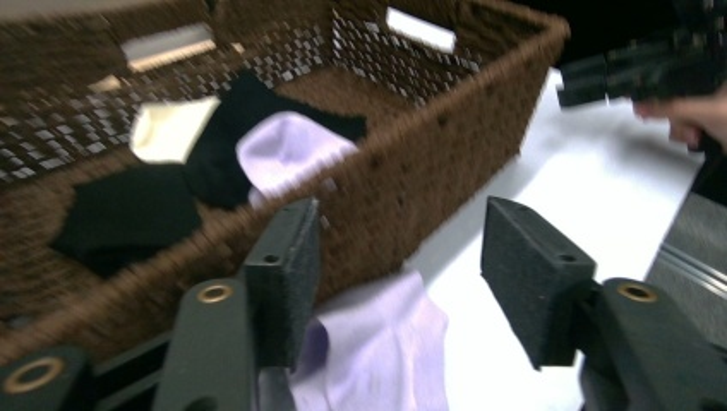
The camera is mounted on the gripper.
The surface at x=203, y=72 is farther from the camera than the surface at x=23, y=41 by 9.7 centimeters.
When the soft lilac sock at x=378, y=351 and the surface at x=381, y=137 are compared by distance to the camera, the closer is the surface at x=381, y=137.
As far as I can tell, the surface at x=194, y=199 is 28.4 centimeters from the camera.
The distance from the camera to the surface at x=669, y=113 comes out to 32.8 centimeters.
